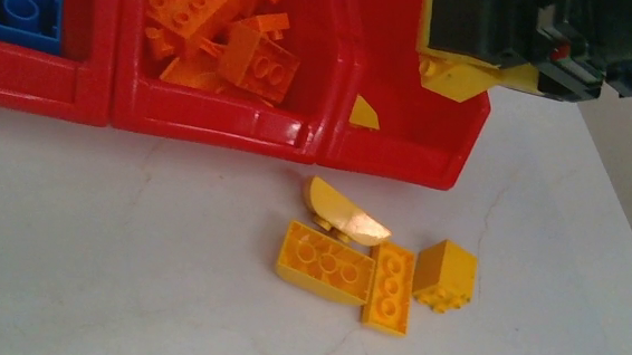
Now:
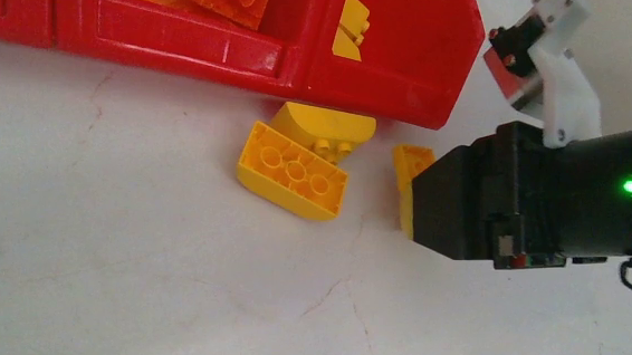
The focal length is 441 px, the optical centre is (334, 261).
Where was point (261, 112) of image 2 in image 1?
[286, 174]
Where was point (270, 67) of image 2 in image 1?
[293, 138]
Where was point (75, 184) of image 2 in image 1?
[123, 242]
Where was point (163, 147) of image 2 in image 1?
[199, 208]
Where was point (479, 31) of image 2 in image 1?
[485, 105]
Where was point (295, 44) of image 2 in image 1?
[317, 120]
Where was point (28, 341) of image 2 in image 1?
out of view
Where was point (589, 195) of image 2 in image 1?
moved
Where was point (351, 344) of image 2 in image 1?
out of view
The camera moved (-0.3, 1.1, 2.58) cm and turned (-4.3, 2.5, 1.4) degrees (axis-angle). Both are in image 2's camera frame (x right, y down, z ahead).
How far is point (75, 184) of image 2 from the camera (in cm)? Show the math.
Match in image 1: (123, 242)
Lens distortion: small
Corrected for the turn = (123, 242) rotated by (4.3, -2.5, -1.4) degrees = (97, 213)
Shift in y = 213 - 184 = 29 px
Pixels from centre = 213 - 261 = -48 px
Depth = (focal length * move down - pixels from centre * move ahead) / shift = (441 * 1.1 - (-48) * 2.58) / 29 = (485.1 - (-123.84)) / 29 = 608.94 / 29 = 21.0 cm
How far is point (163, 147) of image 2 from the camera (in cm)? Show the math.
Match in image 1: (199, 208)
Lens distortion: small
Corrected for the turn = (199, 208) rotated by (4.3, -2.5, -1.4) degrees = (174, 177)
Shift in y = 177 - 147 = 30 px
Pixels from centre = 177 - 261 = -84 px
Depth = (focal length * move down - pixels from centre * move ahead) / shift = (441 * 1.1 - (-84) * 2.58) / 30 = (485.1 - (-216.72)) / 30 = 701.82 / 30 = 23.4 cm
